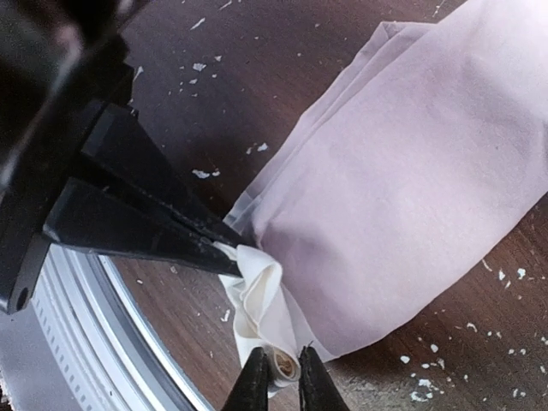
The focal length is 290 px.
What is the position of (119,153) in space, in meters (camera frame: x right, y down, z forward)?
(-0.048, -0.015, 0.078)

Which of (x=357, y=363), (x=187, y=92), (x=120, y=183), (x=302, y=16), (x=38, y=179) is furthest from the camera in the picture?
(x=187, y=92)

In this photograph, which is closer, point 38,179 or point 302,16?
point 38,179

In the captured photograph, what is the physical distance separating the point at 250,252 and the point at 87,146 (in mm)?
65

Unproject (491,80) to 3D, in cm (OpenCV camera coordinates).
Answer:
(8.8, -5.1, 9.1)

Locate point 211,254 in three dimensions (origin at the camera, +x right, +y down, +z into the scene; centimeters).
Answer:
(-2.4, 1.8, 10.2)

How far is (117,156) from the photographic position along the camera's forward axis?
0.078 meters

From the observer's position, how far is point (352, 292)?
0.366 feet

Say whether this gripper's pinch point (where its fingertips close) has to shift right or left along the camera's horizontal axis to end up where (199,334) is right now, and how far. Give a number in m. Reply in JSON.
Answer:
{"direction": "left", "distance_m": 0.043}

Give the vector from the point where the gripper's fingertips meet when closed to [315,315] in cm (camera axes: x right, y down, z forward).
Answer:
(1.4, -0.7, 2.5)

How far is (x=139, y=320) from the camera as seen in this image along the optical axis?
7.31 inches

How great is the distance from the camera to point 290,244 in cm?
12.2

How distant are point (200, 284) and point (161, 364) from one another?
0.297ft

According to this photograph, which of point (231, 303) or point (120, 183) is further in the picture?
point (231, 303)

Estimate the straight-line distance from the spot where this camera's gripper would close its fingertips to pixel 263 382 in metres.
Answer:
0.019

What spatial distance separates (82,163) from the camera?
0.243 feet

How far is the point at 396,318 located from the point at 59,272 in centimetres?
26.5

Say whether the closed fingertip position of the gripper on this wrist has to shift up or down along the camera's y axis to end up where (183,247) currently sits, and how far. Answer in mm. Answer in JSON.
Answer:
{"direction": "up", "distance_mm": 40}

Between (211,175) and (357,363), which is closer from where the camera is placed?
(357,363)

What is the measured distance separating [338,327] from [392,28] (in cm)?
14.0

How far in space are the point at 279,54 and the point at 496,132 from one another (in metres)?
0.109

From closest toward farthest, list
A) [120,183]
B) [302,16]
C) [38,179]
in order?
[38,179] < [120,183] < [302,16]

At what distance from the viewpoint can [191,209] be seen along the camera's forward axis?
0.097m

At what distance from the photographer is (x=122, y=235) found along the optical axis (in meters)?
0.078

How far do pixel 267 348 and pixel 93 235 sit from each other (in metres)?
0.065

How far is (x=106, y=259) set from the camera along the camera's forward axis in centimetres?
20.5

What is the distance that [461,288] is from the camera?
0.097 metres
